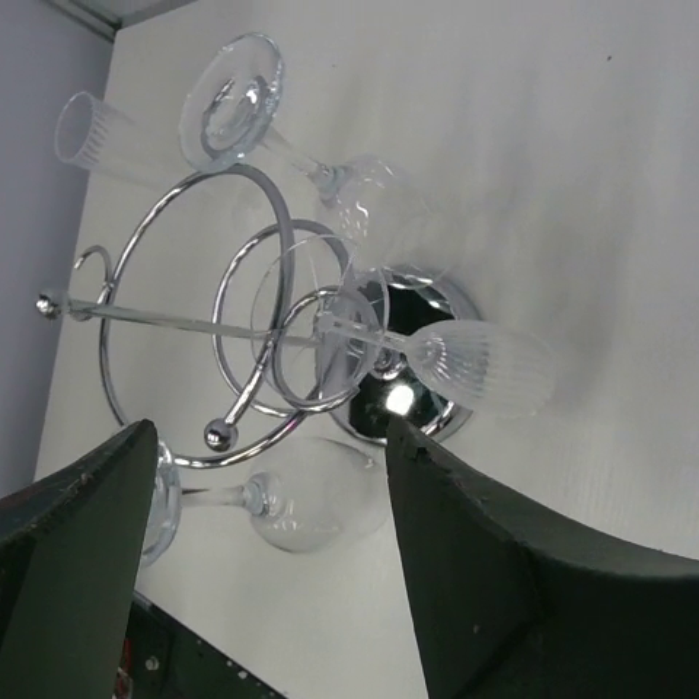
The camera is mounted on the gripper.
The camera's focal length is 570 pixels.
Left or right: where is the stem at pixel (322, 175) relative to the jaws?
right

Could you estimate how far the stem at pixel (322, 175) is from the camera? Give it in mm. A rough figure will do.
330 millimetres

